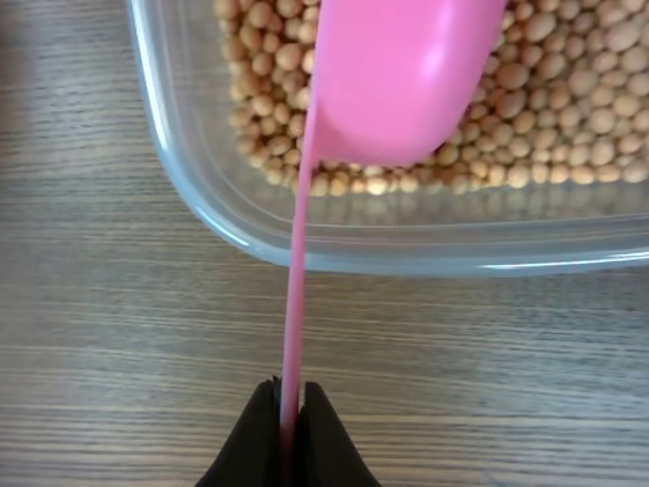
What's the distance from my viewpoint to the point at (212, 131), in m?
0.110 m
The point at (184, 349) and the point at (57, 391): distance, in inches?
3.0 in
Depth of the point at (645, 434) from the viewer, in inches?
8.1 in
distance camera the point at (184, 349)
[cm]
20.3 cm
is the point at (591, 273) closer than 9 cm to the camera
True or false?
False
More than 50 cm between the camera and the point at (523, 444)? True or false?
False
